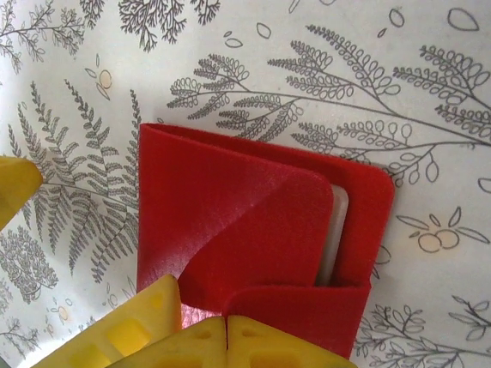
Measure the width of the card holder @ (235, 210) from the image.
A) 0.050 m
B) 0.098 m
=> A)
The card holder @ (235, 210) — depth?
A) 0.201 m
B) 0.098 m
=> B)
